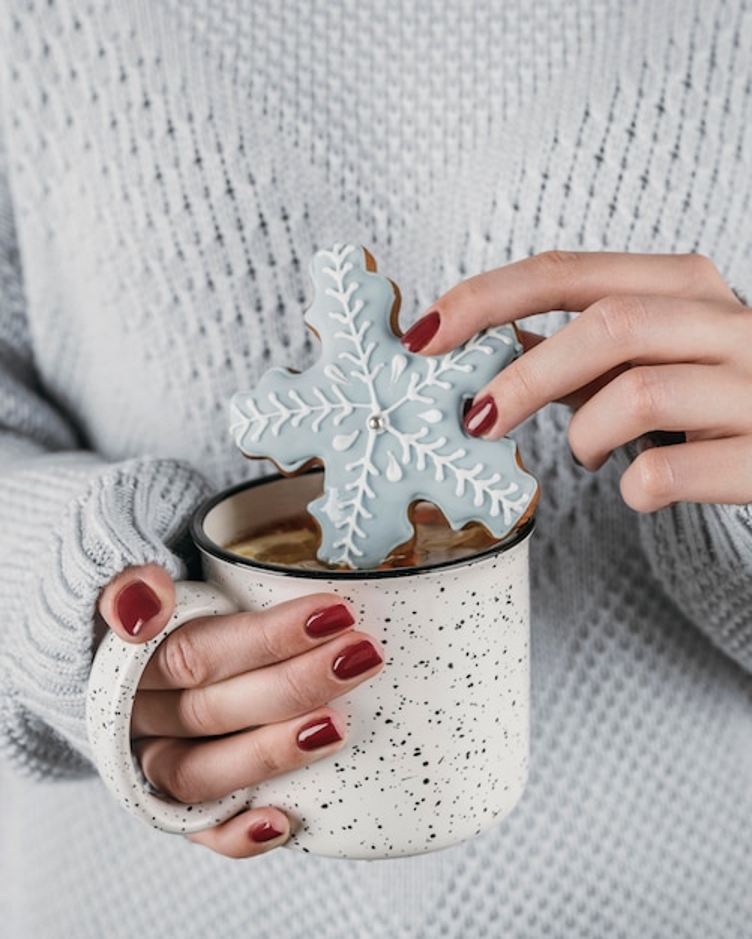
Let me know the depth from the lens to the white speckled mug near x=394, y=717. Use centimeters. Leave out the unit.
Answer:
41.3
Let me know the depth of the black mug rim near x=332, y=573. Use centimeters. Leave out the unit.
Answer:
40.0
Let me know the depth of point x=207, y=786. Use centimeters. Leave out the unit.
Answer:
42.4
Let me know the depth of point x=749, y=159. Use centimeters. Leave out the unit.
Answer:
55.4
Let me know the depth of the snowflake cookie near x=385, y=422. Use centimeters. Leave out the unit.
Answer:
43.0
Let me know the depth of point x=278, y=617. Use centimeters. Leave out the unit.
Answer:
40.6
